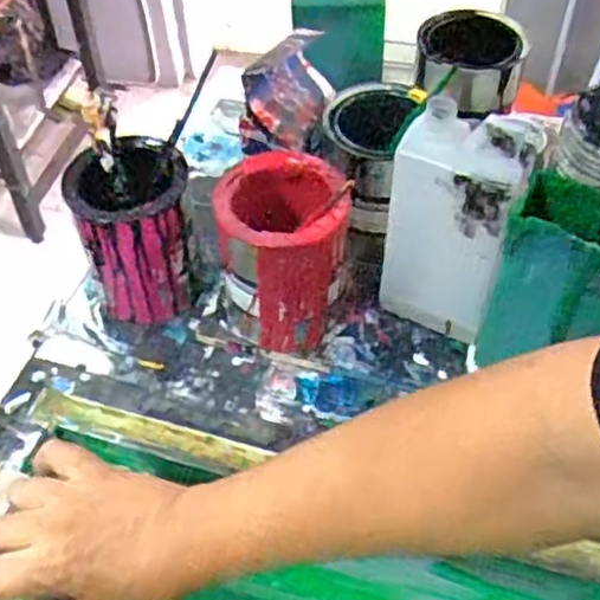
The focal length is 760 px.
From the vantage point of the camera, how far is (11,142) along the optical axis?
1.75 m

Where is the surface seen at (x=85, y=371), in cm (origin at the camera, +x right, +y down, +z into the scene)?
(-19.6, 6.4, 70.0)

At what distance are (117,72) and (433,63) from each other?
1.64 m

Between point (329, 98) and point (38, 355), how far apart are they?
362 millimetres

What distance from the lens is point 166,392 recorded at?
686 mm

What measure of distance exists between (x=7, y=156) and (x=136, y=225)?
1251 mm

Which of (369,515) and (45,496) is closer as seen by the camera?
(369,515)

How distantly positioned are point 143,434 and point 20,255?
153.6 centimetres

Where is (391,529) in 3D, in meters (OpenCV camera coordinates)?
(0.047, 0.119, 0.407)

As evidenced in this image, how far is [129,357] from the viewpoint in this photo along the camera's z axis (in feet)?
2.32

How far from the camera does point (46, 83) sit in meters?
2.02

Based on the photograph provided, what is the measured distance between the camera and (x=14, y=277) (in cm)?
201.6

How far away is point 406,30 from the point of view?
267.7cm

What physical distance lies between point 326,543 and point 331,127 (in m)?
0.36

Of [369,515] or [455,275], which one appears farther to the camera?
[455,275]

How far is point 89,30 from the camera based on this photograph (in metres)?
2.08

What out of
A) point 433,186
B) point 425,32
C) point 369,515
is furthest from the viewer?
point 425,32

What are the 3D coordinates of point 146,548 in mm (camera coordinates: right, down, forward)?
(-91, 146, 459)

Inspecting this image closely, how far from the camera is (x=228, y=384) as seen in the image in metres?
0.69

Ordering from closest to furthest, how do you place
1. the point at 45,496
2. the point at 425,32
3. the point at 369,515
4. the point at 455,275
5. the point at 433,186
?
1. the point at 369,515
2. the point at 45,496
3. the point at 433,186
4. the point at 455,275
5. the point at 425,32

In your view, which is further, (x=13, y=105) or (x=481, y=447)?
(x=13, y=105)

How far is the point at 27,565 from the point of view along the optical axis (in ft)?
1.50

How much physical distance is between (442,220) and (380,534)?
0.27 metres
